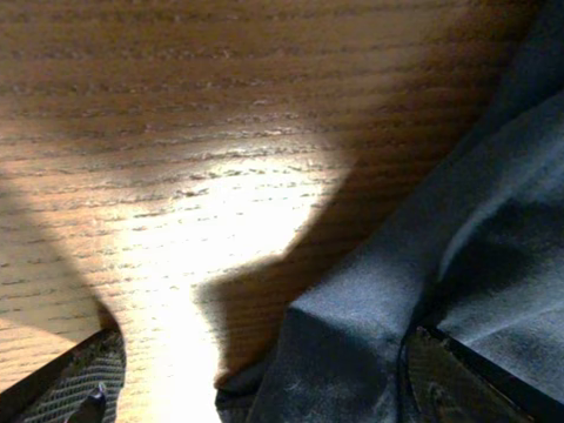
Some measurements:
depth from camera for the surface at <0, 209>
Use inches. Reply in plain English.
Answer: The distance between the lens and the surface at <0, 209> is 2.7 in.
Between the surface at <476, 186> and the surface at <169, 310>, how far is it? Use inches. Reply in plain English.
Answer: The straight-line distance between the surface at <169, 310> and the surface at <476, 186> is 3.0 in.
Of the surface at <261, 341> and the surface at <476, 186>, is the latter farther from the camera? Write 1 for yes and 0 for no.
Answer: 0
